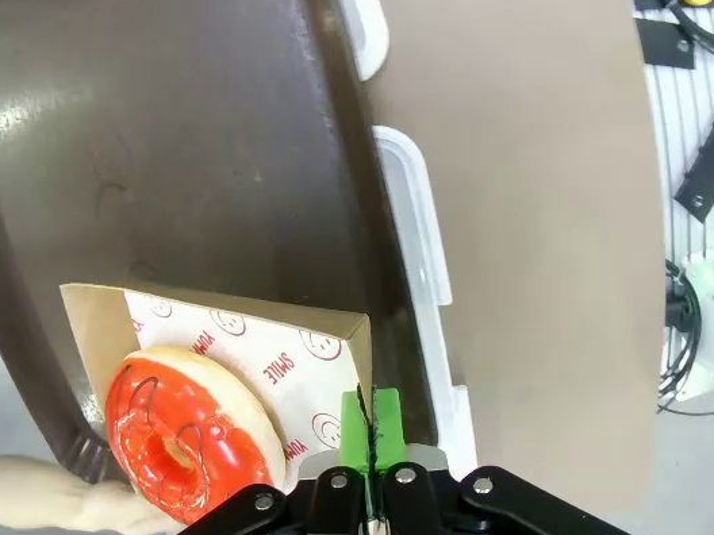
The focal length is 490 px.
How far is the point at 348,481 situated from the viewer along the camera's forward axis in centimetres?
10.4

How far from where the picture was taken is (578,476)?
1.867ft

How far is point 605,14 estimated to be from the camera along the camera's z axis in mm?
387

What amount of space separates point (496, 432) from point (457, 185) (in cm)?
29.9

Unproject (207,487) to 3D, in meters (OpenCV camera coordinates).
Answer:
(-0.053, 0.079, 0.158)

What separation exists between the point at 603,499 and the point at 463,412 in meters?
0.30

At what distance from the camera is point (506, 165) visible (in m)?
0.45

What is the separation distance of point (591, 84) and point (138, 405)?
0.46 m

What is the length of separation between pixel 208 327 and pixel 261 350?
24mm

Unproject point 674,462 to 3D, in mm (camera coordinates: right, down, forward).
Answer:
(1027, 612, 1255)

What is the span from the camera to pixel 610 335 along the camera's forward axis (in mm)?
497

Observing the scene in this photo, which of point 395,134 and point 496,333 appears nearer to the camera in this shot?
point 395,134

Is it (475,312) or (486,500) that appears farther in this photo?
(475,312)

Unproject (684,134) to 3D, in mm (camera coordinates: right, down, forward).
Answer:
(450, -183, 550)

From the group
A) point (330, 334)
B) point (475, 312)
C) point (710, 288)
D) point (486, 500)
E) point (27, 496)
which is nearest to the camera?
point (486, 500)

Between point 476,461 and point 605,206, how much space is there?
1.069 ft

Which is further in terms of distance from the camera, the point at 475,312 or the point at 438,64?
the point at 475,312

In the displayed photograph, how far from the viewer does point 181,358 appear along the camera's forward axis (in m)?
0.17

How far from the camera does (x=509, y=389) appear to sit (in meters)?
0.53

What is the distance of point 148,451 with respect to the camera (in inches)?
6.55

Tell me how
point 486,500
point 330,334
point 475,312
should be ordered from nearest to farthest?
1. point 486,500
2. point 330,334
3. point 475,312

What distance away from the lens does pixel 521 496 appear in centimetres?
9.6

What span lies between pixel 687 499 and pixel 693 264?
1.30 m
